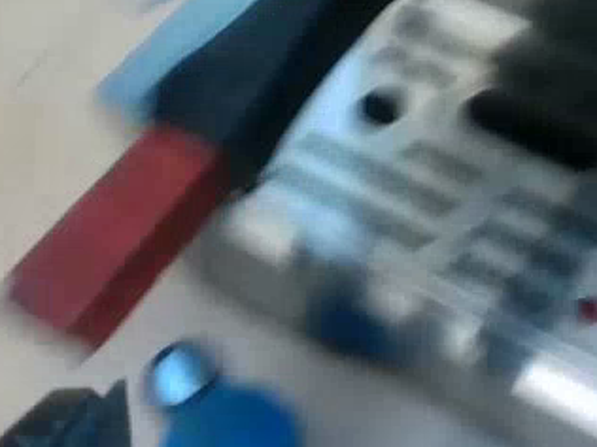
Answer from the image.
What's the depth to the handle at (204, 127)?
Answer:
10.2 in
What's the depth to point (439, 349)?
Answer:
14.8 in
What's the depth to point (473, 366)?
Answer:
14.6 in
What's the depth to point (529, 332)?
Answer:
14.5 in
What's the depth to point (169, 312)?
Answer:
18.7 in
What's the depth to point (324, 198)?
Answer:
16.4 in
